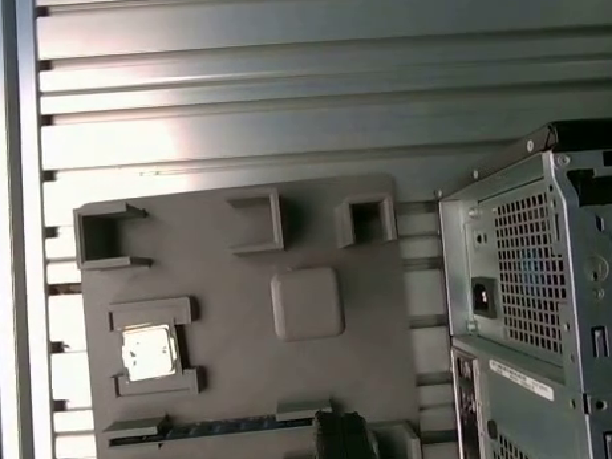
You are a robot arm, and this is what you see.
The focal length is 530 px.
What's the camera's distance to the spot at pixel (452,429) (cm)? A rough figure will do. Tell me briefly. 36 centimetres, roughly.
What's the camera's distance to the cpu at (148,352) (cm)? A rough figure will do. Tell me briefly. 34 centimetres, roughly.
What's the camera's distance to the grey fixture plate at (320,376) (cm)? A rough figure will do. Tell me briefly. 35 centimetres, roughly.
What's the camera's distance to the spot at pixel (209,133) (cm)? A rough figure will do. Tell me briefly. 37 centimetres, roughly.
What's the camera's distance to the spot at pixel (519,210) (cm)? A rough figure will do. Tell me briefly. 26 centimetres, roughly.
